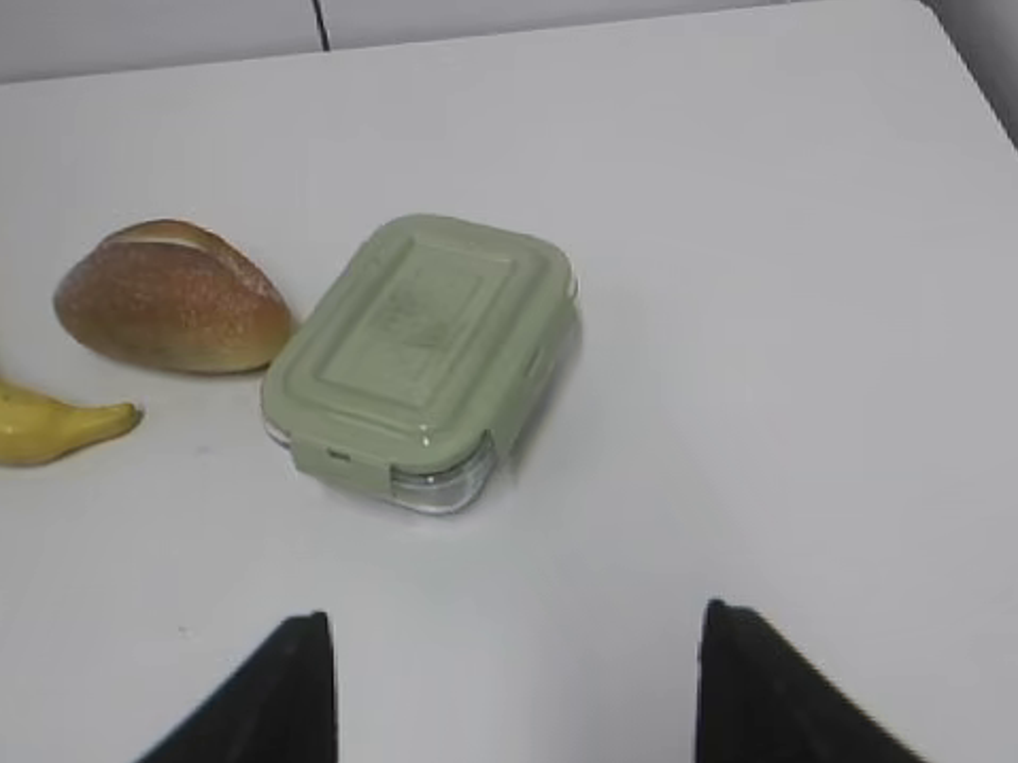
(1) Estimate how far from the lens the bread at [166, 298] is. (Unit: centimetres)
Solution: 47.9 cm
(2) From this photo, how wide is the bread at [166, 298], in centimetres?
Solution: 7.1 cm
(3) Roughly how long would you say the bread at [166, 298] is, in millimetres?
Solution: 104 mm
